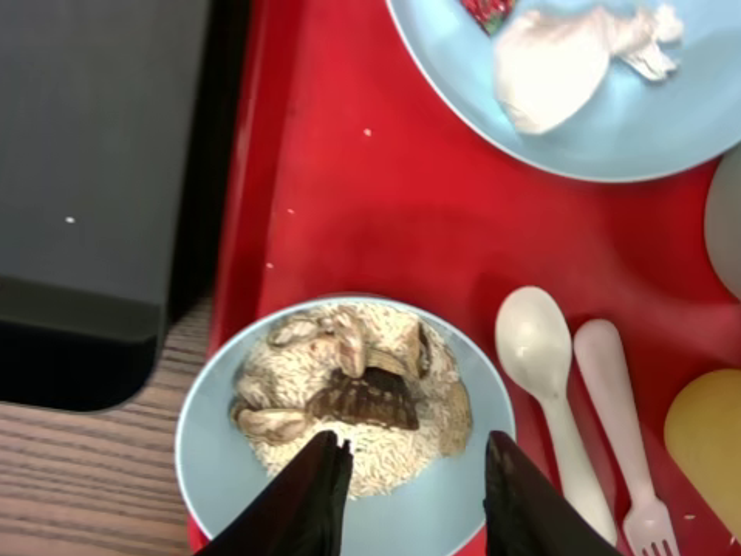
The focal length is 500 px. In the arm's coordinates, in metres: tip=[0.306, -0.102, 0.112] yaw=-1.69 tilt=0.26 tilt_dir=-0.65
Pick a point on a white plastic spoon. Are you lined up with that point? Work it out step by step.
White plastic spoon: at (531, 327)
Going straight down, the gripper lands at: (378, 302)
Gap right in the image ≈ 0.065 m
Gap up in the image ≈ -0.014 m
Image right, in the arm's axes = (cos(yaw), sin(yaw)) = (cos(-1.69), sin(-1.69)) = (-0.119, -0.993)
Image up, in the arm's axes = (-sin(yaw), cos(yaw)) = (0.993, -0.119)
Move = gap right · image right + gap up · image up = 0.065 · (-0.119, -0.993) + (-0.014) · (0.993, -0.119) = (-0.022, -0.063) m
New position = tip + move = (0.306, -0.102) + (-0.022, -0.063) = (0.284, -0.165) m
Length of the move = √((-0.022)² + (-0.063)²) = 0.067 m
Lined up (within 0.02 m)? 0.067 ≥ 0.02, so no
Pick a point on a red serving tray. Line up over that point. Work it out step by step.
Red serving tray: at (382, 206)
Going straight down, the gripper lands at: (378, 302)
Gap right in the image ≈ 0.003 m
Gap up in the image ≈ 0.037 m
Image right, in the arm's axes = (cos(yaw), sin(yaw)) = (cos(-1.69), sin(-1.69)) = (-0.119, -0.993)
Image up, in the arm's axes = (-sin(yaw), cos(yaw)) = (0.993, -0.119)
Move = gap right · image right + gap up · image up = 0.003 · (-0.119, -0.993) + 0.037 · (0.993, -0.119) = (0.036, -0.007) m
New position = tip + move = (0.306, -0.102) + (0.036, -0.007) = (0.342, -0.109) m
Length of the move = √(0.036² + (-0.007)²) = 0.037 m
Lined up before moving (within 0.02 m)? 0.037 ≥ 0.02, so no
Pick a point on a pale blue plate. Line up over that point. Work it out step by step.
Pale blue plate: at (648, 130)
Going straight down, the gripper lands at: (378, 302)
Gap right in the image ≈ 0.111 m
Gap up in the image ≈ 0.068 m
Image right, in the arm's axes = (cos(yaw), sin(yaw)) = (cos(-1.69), sin(-1.69)) = (-0.119, -0.993)
Image up, in the arm's axes = (-sin(yaw), cos(yaw)) = (0.993, -0.119)
Move = gap right · image right + gap up · image up = 0.111 · (-0.119, -0.993) + 0.068 · (0.993, -0.119) = (0.054, -0.118) m
New position = tip + move = (0.306, -0.102) + (0.054, -0.118) = (0.360, -0.220) m
Length of the move = √(0.054² + (-0.118)²) = 0.130 m
Lined up before moving (within 0.02 m)? 0.130 ≥ 0.02, so no
